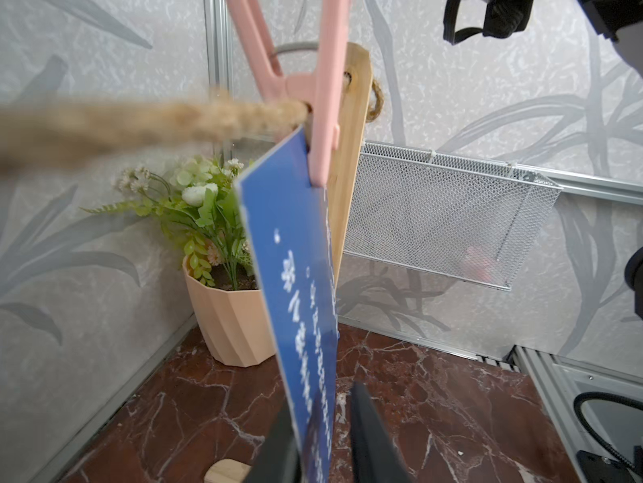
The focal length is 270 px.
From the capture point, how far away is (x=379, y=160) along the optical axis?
1.746 ft

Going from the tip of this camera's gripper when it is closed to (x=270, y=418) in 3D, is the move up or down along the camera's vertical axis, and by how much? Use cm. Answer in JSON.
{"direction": "down", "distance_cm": 21.6}

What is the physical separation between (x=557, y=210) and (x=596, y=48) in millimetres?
244

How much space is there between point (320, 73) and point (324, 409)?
0.10 meters

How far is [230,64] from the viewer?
1.750ft

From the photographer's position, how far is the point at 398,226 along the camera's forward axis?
580mm

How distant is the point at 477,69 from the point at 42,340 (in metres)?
0.73

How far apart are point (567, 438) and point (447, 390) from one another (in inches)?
7.81

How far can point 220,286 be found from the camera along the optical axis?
50.1 centimetres

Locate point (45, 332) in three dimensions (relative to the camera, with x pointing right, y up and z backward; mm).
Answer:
(-348, -107, -347)

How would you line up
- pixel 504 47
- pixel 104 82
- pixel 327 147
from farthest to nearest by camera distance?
pixel 504 47
pixel 104 82
pixel 327 147

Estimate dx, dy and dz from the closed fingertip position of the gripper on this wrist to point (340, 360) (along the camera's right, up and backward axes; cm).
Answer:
(3.7, -17.6, -45.4)

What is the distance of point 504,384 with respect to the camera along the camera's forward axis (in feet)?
1.77

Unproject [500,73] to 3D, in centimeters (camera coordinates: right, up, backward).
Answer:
(29.9, 26.3, -44.4)

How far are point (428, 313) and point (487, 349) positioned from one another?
0.550 ft

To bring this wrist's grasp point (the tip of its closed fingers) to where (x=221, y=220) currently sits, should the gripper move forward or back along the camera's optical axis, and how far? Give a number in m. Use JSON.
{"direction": "forward", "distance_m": 0.334}

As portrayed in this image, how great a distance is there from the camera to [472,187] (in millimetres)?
497

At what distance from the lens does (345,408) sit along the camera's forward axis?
18.35 inches

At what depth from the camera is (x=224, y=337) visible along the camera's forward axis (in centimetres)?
45.9

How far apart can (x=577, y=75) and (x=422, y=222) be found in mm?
321

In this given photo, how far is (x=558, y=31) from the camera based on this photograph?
0.41 metres

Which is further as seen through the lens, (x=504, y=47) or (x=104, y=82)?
(x=504, y=47)

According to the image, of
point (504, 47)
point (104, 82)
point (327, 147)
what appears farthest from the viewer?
point (504, 47)

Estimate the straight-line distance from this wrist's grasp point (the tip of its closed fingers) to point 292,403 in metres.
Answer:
0.04

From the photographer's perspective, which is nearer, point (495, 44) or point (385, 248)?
point (495, 44)

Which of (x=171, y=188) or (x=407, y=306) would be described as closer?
(x=171, y=188)

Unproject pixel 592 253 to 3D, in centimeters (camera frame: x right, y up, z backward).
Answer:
(52.7, -2.2, -51.2)
